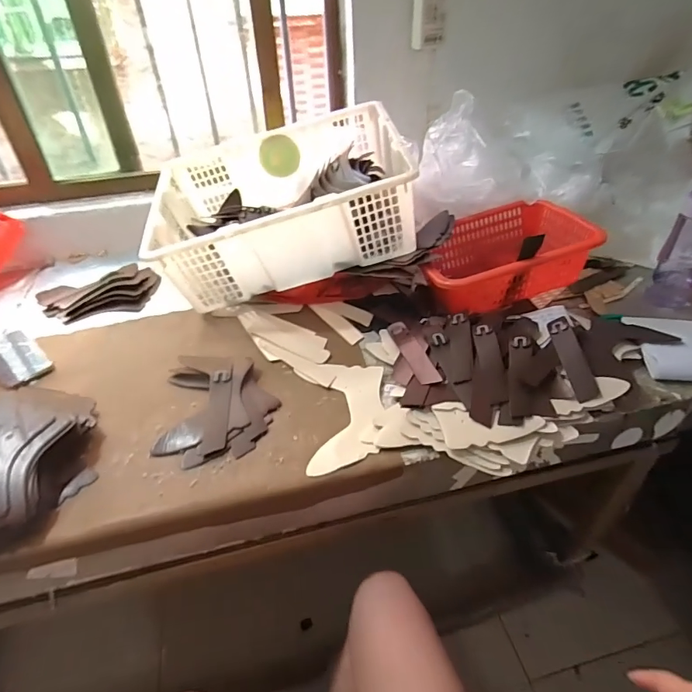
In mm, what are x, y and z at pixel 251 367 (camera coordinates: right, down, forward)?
(-155, 35, 741)

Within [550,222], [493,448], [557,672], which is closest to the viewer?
[493,448]

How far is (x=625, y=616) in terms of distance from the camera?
1101mm

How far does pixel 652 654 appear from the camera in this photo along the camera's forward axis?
0.960 m

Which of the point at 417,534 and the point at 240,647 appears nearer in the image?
the point at 240,647

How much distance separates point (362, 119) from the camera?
96.5cm

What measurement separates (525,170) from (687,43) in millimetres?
429

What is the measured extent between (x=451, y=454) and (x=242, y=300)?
487 mm

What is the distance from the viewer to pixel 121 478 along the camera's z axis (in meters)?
0.587

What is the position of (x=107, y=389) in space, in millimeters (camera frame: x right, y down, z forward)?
(-381, 70, 718)

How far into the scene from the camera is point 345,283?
88.3 cm

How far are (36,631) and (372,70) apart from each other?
149.3 centimetres

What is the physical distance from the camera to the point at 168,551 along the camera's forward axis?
58.0 centimetres

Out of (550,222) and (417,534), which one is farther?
(417,534)

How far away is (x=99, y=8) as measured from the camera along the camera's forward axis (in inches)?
36.56

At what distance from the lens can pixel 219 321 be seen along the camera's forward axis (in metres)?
0.864

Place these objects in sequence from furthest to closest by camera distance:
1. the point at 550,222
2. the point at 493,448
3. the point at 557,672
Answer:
the point at 557,672 → the point at 550,222 → the point at 493,448

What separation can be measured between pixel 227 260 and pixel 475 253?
0.510 metres

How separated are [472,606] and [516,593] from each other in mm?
114

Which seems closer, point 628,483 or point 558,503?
point 628,483

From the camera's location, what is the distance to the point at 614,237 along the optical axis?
3.786 feet

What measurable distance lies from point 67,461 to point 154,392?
0.516 ft

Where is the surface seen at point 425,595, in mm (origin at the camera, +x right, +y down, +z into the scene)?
(206, 645, 1163)
